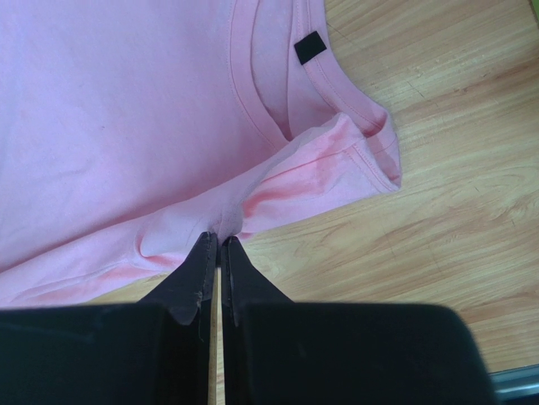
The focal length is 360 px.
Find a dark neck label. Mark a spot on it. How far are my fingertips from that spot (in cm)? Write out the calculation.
Where the fingertips would meet: pixel (220, 243), depth ≈ 14.9 cm
Dark neck label: pixel (309, 49), depth ≈ 27.2 cm
Forward = object depth - fingertip depth = 27.2 - 14.9 = 12.3 cm
Right of the fingertips ≈ 6.7 cm
Down from the fingertips ≈ -13.2 cm
Straight-line distance = sqrt(forward^2 + right^2 + down^2) = sqrt(12.3^2 + 6.7^2 + (-13.2)^2) = 19.2 cm
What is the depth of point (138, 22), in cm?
29.2
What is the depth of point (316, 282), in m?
0.34
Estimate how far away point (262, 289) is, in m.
0.09
